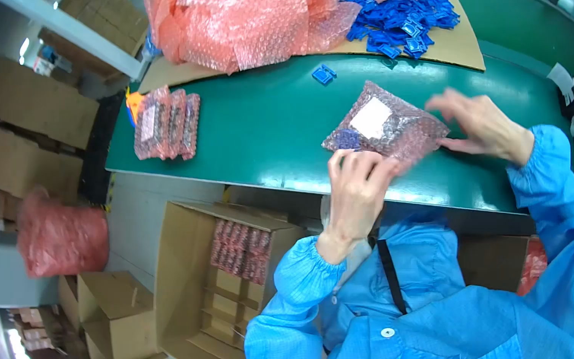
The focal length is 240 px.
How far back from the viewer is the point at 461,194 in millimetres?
279

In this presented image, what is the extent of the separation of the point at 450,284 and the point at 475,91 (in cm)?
39.0

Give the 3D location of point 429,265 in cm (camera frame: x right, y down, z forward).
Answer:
(31.5, 18.9, 42.4)

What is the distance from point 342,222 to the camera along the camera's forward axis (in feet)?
0.964

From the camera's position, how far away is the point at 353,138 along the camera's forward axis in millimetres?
311

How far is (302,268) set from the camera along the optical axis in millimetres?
306

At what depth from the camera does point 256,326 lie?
304 millimetres

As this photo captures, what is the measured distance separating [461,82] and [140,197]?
6.134 ft

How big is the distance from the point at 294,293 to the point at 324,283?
44 mm

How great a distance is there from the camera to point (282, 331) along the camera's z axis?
293 mm

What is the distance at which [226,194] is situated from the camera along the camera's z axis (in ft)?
4.339

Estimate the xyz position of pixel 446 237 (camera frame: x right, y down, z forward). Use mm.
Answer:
(395, 140, 472)

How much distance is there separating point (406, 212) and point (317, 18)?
47.8 centimetres

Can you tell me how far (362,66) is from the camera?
0.366 meters

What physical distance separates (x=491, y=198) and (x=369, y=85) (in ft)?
0.867

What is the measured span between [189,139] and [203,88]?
4.81 inches

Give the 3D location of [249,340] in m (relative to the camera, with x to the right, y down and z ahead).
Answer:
(-0.061, 0.248, 0.298)

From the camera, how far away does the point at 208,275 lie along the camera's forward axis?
882mm
